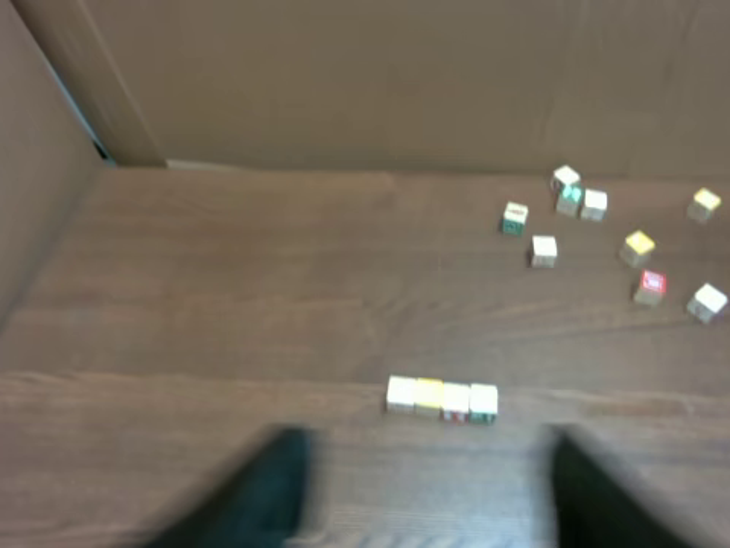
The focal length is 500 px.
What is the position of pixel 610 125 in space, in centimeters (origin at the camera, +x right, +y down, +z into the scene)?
(36.2, -21.9, 69.6)

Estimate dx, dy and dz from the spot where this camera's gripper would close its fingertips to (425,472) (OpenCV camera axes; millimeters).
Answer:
(57, 178, 428)

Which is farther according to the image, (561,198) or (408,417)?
(561,198)

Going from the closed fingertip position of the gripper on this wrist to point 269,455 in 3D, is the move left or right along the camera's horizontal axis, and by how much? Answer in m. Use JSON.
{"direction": "left", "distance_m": 0.023}

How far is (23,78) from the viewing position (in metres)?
0.738

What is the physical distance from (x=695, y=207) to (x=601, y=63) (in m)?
0.266

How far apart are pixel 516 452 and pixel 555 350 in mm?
141

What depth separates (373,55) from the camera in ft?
2.198

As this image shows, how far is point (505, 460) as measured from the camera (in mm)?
522

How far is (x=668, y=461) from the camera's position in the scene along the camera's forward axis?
0.504 metres

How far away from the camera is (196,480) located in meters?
0.541

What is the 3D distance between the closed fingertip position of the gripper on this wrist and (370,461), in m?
0.472

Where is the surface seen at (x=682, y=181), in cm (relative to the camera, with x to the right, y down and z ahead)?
(51.2, -14.9, 75.2)

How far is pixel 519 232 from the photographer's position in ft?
2.326

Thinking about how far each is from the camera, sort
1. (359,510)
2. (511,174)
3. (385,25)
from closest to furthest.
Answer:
(359,510) < (385,25) < (511,174)

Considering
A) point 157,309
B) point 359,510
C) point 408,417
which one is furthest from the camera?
point 157,309

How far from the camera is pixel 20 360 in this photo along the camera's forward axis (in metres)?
0.650

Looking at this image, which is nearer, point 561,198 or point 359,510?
point 359,510

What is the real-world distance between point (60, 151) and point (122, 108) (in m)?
0.116

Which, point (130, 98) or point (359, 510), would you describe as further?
point (130, 98)

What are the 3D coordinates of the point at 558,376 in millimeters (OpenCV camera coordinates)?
(233, 123, 574)

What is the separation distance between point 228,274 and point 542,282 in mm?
433

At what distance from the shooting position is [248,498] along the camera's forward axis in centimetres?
6.9

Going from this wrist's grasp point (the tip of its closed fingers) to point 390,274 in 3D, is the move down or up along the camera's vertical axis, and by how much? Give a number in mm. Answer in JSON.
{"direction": "up", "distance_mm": 33}

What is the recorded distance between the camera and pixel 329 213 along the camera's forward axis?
76.2 centimetres

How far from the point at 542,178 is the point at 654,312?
27.7 centimetres

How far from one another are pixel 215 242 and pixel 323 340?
0.782ft
